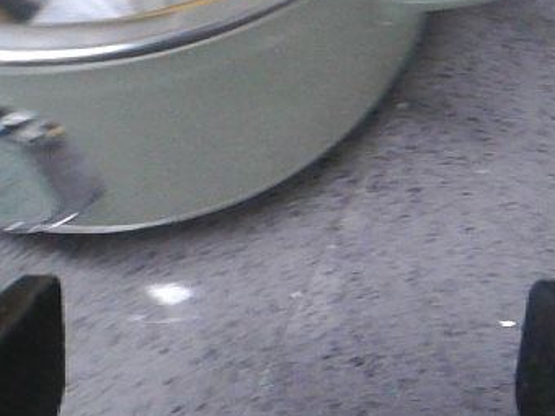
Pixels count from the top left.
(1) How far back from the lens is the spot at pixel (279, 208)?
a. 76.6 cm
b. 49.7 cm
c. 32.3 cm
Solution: c.
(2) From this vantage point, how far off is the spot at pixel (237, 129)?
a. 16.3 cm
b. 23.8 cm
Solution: b.
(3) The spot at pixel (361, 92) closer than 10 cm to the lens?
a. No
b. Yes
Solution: a.
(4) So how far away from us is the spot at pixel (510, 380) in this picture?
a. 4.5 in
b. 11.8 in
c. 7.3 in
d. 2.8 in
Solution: b.
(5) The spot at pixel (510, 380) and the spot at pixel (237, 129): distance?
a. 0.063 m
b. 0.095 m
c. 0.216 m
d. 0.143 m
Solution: d.
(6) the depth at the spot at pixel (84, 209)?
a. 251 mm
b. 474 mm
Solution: a.
